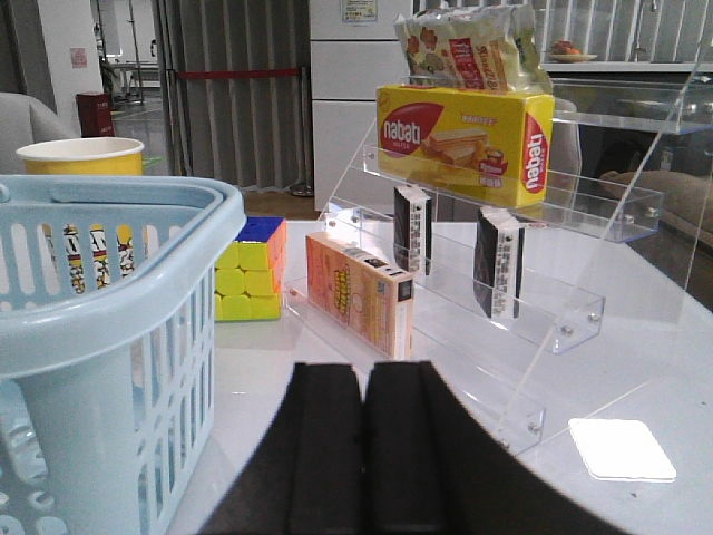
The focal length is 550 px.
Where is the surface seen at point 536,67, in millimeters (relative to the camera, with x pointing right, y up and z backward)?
(163, 166, -490)

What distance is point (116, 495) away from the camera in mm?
252

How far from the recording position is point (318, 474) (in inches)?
3.16

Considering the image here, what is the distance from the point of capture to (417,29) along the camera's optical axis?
53.8 cm

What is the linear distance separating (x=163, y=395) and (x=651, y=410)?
0.38 m

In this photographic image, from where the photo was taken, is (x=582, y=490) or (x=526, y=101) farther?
(x=526, y=101)

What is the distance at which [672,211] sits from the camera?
419 mm

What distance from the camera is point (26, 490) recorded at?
0.23 meters

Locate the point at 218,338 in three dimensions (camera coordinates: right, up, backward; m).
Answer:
(-0.135, -0.084, -0.552)

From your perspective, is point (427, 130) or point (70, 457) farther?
point (427, 130)

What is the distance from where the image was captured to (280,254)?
60.8cm

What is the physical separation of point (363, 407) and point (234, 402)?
37.7 centimetres

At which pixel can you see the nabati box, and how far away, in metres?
(465,128), 0.485 metres

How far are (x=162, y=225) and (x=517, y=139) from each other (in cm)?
28.2

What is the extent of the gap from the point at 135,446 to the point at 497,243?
271mm

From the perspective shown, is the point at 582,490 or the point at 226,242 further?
the point at 582,490

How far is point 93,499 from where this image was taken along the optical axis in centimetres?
24.4

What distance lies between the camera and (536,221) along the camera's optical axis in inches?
17.36
